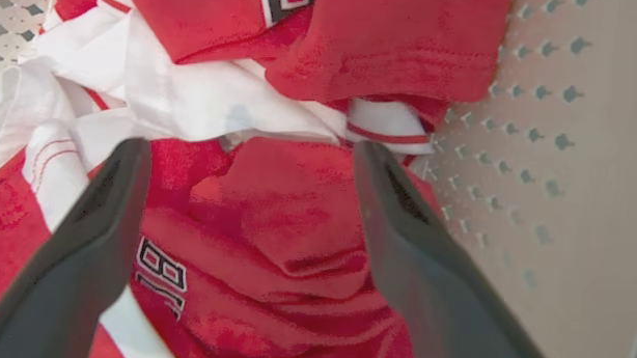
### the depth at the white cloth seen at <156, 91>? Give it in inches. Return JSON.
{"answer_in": 6.7}

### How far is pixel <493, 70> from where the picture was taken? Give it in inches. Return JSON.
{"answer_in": 7.2}

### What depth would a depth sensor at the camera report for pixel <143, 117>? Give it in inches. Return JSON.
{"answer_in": 6.8}

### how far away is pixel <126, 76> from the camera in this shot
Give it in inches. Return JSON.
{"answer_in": 6.7}

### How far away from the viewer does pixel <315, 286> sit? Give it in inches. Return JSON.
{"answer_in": 6.9}

